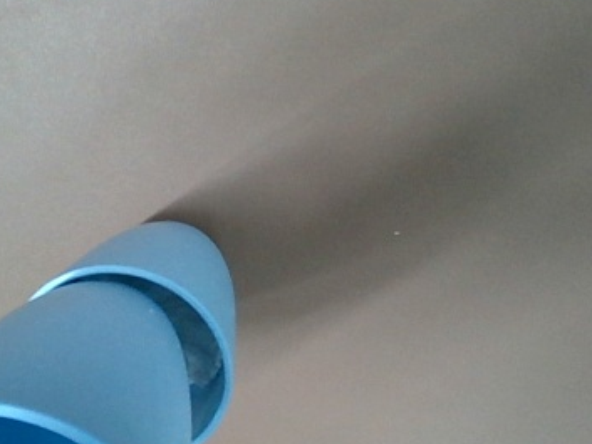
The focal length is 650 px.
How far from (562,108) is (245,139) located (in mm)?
143

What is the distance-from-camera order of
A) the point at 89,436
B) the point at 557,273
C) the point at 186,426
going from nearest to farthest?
the point at 89,436
the point at 186,426
the point at 557,273

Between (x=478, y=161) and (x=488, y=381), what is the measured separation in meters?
0.120

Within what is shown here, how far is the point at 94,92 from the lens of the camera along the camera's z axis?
0.291 m

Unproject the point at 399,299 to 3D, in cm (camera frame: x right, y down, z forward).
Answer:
(5.2, 3.9, 33.3)

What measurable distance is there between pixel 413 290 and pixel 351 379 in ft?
0.194

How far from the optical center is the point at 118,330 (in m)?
0.158

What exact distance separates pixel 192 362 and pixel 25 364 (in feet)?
0.426

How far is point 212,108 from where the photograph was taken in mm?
297

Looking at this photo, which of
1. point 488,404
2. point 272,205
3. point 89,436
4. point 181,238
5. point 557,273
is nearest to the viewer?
point 89,436

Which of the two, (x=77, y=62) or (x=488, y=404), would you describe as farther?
(x=488, y=404)

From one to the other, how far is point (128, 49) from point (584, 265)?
0.792 feet

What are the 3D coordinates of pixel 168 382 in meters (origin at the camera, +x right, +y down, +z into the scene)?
(-0.032, 0.041, 0.160)

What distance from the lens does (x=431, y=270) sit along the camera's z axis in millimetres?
329

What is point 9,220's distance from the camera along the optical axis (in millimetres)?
307

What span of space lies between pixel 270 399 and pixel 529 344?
5.42 inches

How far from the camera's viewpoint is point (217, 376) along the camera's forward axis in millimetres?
249

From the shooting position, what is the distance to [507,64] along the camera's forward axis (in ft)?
0.987

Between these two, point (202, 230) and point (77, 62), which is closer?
point (77, 62)

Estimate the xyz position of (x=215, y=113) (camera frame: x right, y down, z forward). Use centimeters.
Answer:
(-3.7, -4.9, 29.8)

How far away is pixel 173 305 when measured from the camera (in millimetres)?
240

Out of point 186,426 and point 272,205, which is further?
point 272,205

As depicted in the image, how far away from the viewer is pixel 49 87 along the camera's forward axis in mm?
289
